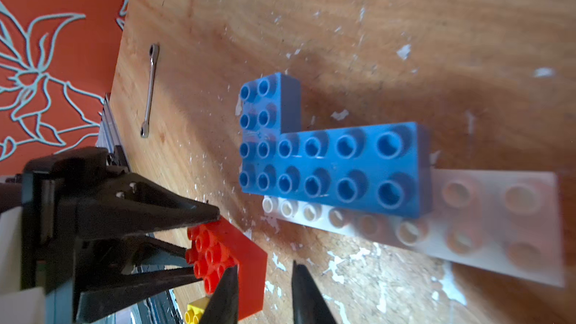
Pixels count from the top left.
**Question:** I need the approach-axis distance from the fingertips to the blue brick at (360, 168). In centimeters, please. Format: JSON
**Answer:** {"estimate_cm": 2}

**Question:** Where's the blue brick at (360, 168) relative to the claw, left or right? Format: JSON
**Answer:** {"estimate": "right"}

